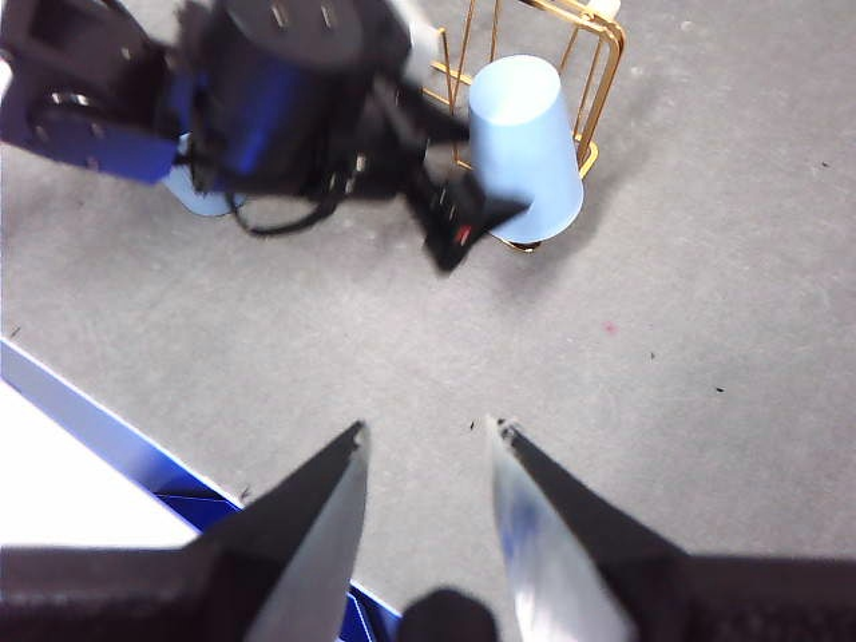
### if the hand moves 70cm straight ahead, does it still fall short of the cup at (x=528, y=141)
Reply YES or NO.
NO

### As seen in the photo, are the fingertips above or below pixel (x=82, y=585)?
above

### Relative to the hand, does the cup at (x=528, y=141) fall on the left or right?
right

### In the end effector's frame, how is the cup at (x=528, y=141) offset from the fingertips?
right: 5.4cm, up: 4.0cm, forward: 27.6cm

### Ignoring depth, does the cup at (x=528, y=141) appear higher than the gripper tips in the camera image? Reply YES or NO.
YES

